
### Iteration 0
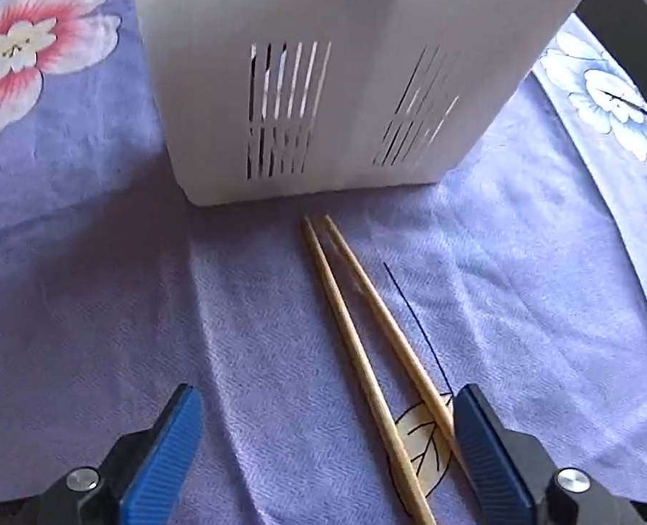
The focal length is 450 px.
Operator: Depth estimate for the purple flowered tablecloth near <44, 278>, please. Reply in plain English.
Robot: The purple flowered tablecloth near <44, 278> lies at roughly 6.8 in from the camera.
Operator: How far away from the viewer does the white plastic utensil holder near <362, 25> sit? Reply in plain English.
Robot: Judging by eye, the white plastic utensil holder near <362, 25> is 4.5 in from the camera.

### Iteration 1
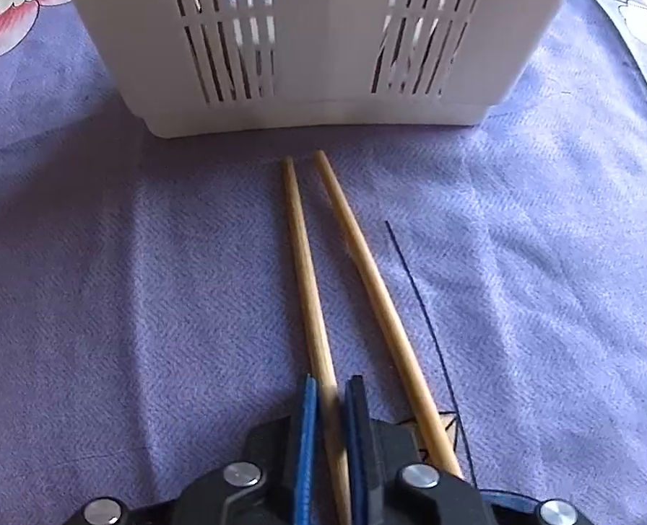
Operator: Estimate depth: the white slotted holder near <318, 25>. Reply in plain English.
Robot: The white slotted holder near <318, 25> has a depth from the camera of 4.2 in.
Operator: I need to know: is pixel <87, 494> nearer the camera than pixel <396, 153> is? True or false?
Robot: True

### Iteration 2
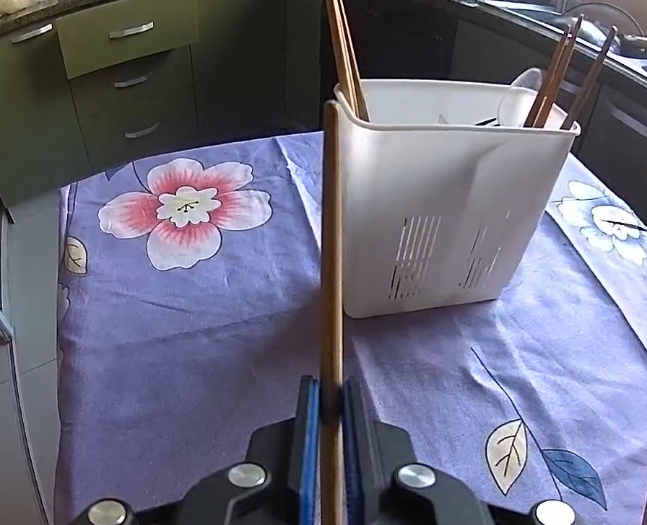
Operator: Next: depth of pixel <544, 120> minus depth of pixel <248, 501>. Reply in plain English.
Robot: The difference in camera distance, pixel <544, 120> minus pixel <248, 501>, is 7.3 in.
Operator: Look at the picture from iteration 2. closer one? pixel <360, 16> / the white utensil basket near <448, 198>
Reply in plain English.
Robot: In the comparison between pixel <360, 16> and the white utensil basket near <448, 198>, the closer to the camera is the white utensil basket near <448, 198>.
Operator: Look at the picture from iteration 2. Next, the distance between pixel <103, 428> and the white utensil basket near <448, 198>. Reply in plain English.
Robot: A string stretched from pixel <103, 428> to the white utensil basket near <448, 198> would measure 10.3 in.

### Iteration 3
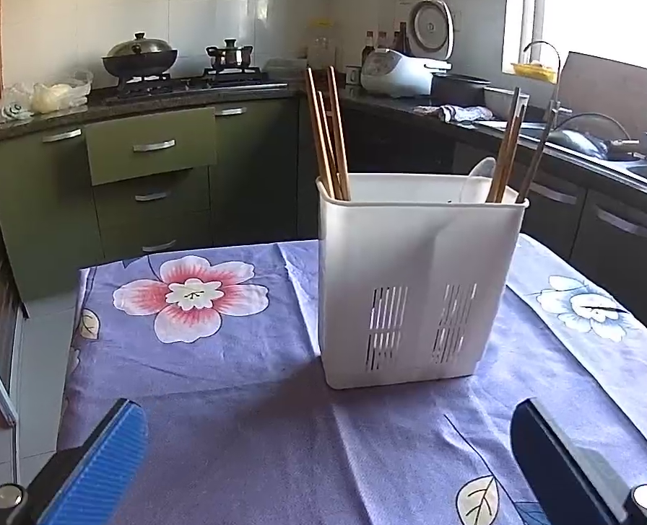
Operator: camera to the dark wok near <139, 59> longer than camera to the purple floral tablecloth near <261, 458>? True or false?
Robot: True

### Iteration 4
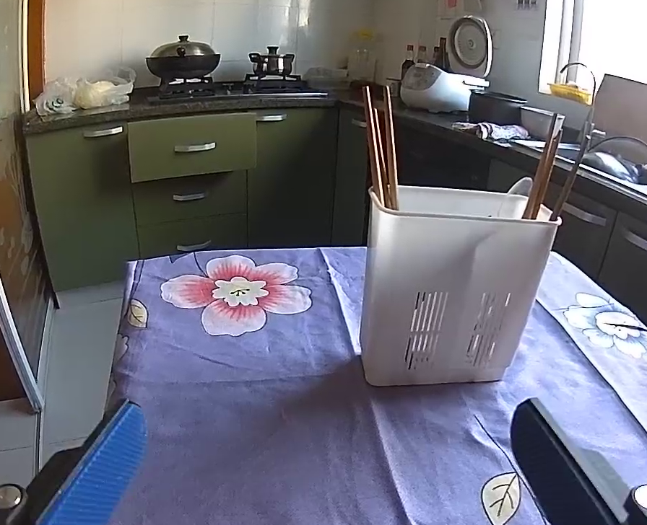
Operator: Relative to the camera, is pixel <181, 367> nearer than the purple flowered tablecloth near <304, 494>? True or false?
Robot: False
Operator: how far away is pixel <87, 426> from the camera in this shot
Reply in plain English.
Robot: Pixel <87, 426> sits 45.1 in from the camera.
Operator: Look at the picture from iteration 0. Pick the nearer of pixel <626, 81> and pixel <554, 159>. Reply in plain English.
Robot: Looking at pixel <626, 81> and pixel <554, 159>, what sits nearer the lens is pixel <554, 159>.
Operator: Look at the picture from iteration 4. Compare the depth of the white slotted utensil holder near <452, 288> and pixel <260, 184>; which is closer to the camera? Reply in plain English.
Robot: Comparing the white slotted utensil holder near <452, 288> and pixel <260, 184>, the smaller distance from the camera belongs to the white slotted utensil holder near <452, 288>.
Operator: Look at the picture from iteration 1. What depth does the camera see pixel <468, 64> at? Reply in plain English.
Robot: The range from the camera to pixel <468, 64> is 4.9 in.
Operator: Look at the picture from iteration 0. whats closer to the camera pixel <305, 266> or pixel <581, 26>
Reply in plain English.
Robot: Looking at pixel <305, 266> and pixel <581, 26>, what sits nearer the lens is pixel <305, 266>.
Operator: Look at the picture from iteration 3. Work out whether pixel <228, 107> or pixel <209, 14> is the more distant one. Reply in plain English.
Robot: Between pixel <228, 107> and pixel <209, 14>, the object deeper in the scene is pixel <209, 14>.
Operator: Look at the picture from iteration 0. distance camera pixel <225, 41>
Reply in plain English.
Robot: Measured from the camera, pixel <225, 41> is 4.4 in away.
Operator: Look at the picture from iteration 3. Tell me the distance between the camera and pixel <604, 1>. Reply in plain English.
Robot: Pixel <604, 1> appears at a camera distance of 44.9 in.
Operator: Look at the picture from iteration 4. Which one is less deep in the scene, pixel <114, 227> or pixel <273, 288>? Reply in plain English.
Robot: In the depth comparison of pixel <114, 227> and pixel <273, 288>, the closer one is pixel <273, 288>.
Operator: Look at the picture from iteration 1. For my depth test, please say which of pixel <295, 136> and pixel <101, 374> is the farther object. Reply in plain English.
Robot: When pixel <295, 136> and pixel <101, 374> are compared by camera distance, the farther is pixel <295, 136>.
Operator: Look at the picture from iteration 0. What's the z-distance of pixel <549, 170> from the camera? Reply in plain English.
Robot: The depth of pixel <549, 170> is 9.7 in.
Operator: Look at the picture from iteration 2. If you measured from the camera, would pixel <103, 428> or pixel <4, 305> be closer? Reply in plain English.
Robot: From the camera's viewpoint, the closer of pixel <103, 428> and pixel <4, 305> is pixel <103, 428>.
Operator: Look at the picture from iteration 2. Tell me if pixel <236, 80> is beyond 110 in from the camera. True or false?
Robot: False
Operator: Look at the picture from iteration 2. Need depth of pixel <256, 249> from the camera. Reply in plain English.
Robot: The camera's distance to pixel <256, 249> comes out to 14.8 in.
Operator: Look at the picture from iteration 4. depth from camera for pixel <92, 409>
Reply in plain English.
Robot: The depth at pixel <92, 409> is 47.7 in.
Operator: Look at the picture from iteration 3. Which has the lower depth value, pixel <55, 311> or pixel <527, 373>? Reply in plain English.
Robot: Between pixel <55, 311> and pixel <527, 373>, the one closer to the camera is pixel <527, 373>.
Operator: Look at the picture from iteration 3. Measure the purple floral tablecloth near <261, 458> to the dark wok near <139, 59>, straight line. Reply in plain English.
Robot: The real-world distance between the purple floral tablecloth near <261, 458> and the dark wok near <139, 59> is approximately 67.3 in.
